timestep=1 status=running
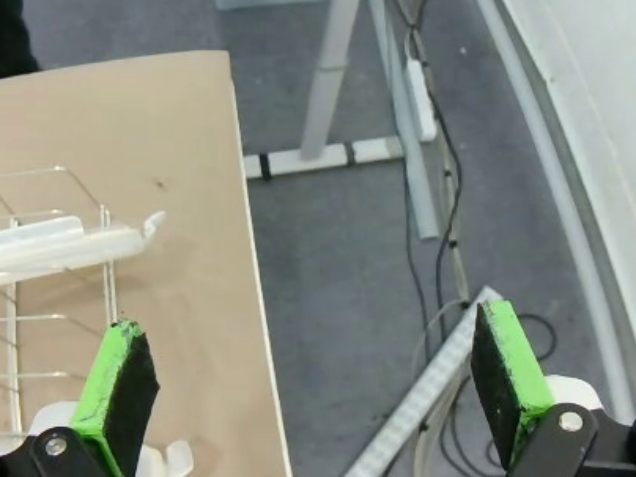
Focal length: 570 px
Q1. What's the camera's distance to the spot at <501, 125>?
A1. About 161 cm

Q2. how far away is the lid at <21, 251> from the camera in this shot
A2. About 30 cm

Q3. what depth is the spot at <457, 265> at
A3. About 145 cm

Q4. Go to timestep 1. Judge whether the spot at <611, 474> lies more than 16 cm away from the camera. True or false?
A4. False

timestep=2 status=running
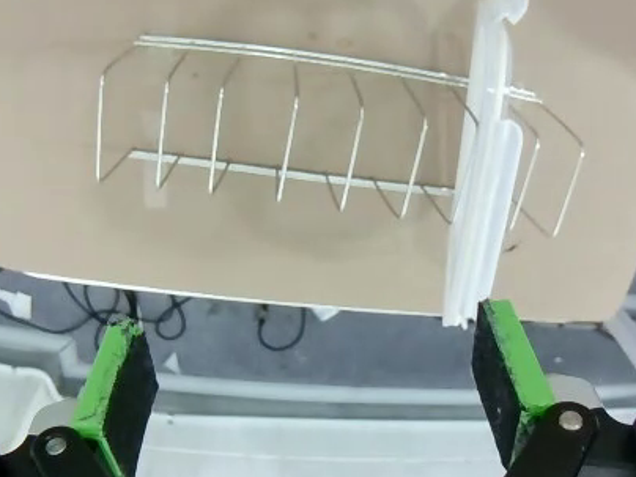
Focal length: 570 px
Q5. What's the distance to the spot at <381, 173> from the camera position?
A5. About 44 cm

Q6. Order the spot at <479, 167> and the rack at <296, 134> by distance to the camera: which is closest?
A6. The spot at <479, 167>

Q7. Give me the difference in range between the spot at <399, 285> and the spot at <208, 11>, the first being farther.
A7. About 11 cm

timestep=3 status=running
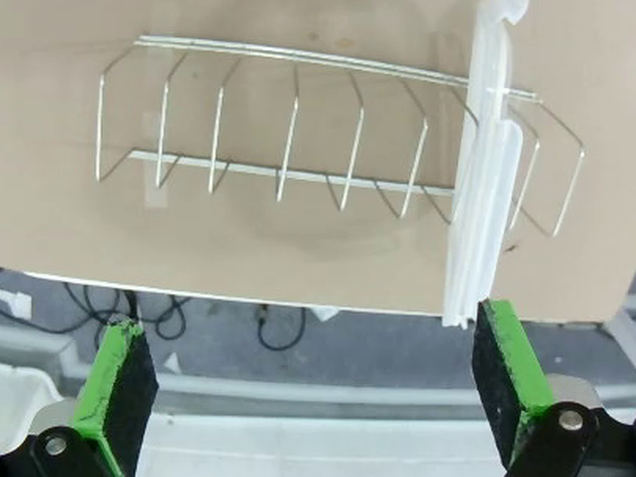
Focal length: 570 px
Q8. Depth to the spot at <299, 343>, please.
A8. About 163 cm

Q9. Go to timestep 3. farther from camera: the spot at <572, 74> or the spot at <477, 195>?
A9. The spot at <572, 74>

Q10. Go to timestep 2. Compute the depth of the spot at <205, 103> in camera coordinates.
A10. About 40 cm

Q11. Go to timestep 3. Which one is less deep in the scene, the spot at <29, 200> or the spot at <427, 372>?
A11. The spot at <29, 200>

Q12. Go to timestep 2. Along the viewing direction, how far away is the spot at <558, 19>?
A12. About 39 cm

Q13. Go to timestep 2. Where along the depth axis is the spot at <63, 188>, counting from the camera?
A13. About 43 cm

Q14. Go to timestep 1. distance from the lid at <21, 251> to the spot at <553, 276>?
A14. About 143 cm

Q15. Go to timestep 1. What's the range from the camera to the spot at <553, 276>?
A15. About 147 cm

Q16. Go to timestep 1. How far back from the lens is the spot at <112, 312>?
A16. About 44 cm

